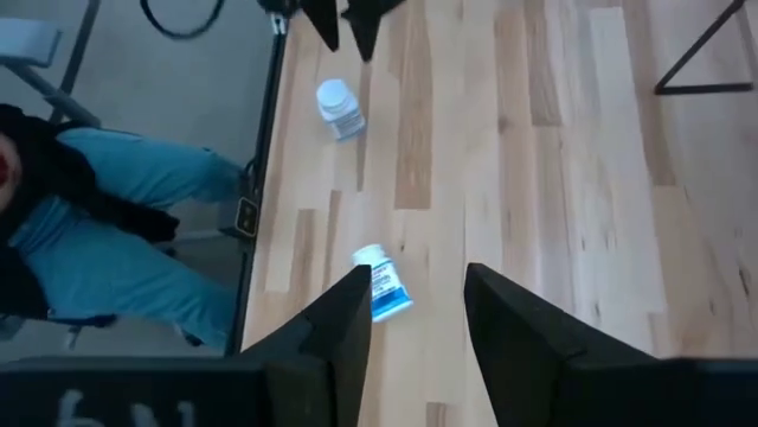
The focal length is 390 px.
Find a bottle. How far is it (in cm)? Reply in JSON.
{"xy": [391, 298], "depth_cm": 43.1}
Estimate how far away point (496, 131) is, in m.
0.513
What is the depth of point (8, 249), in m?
0.573
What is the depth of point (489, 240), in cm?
47.2
